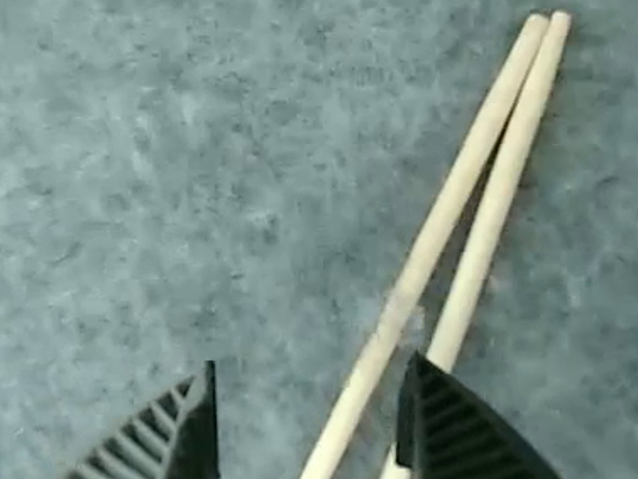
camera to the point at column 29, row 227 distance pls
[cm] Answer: 17.5cm.
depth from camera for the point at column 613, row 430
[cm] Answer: 15.5cm.
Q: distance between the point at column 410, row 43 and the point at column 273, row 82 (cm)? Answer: 3.1cm.
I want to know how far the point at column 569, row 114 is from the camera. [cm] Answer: 16.0cm.
